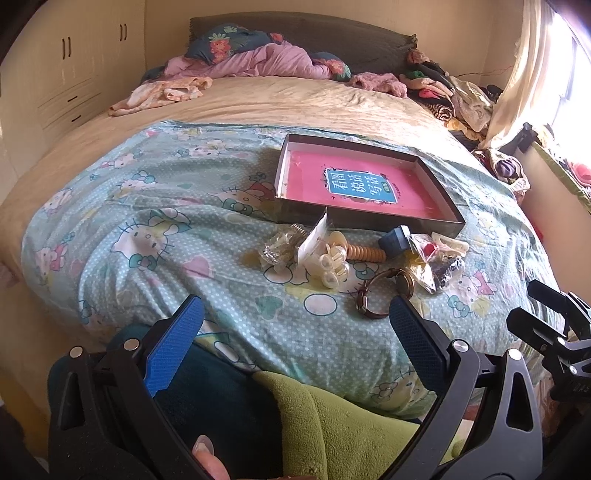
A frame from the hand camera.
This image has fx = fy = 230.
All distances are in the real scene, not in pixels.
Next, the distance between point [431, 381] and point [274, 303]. approx. 18.1 centimeters
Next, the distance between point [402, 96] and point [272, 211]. approx. 151.1 centimeters
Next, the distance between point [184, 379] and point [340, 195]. approx. 32.0 centimeters
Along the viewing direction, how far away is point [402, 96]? approx. 122.3 centimeters
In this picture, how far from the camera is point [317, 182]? approx. 37.1 centimeters
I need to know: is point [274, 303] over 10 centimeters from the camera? yes
